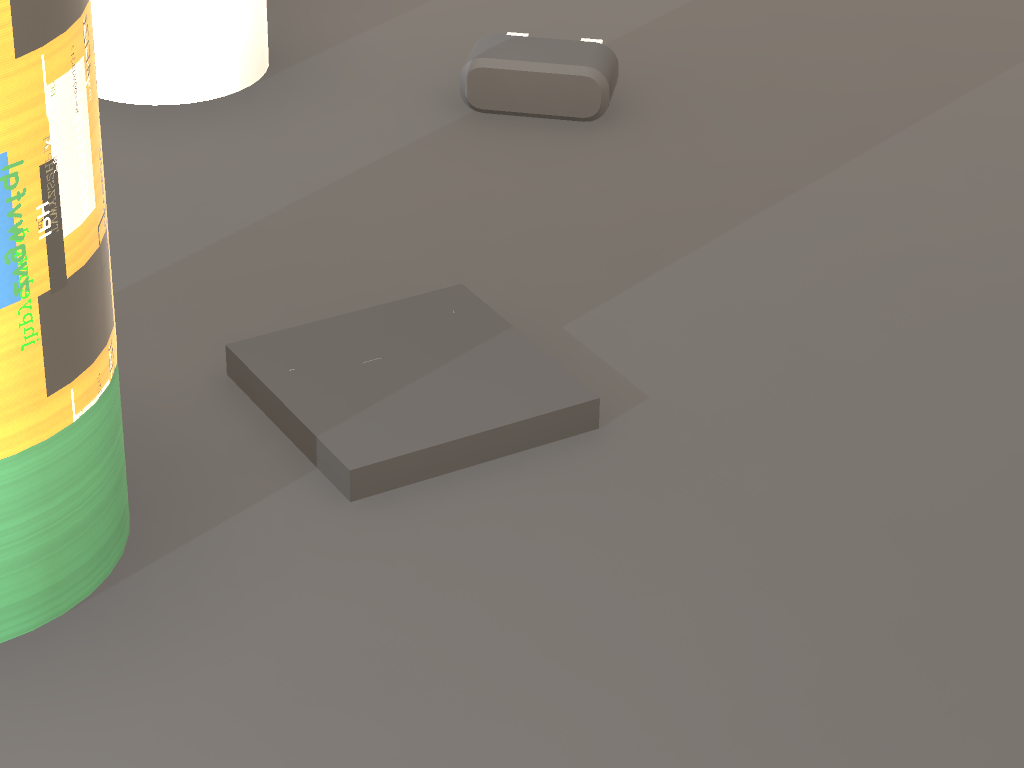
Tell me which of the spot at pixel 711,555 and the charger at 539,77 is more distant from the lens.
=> charger at 539,77
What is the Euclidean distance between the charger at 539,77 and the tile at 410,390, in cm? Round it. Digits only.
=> 17
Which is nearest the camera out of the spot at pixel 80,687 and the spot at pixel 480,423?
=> spot at pixel 80,687
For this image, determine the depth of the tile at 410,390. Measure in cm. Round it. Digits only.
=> 53
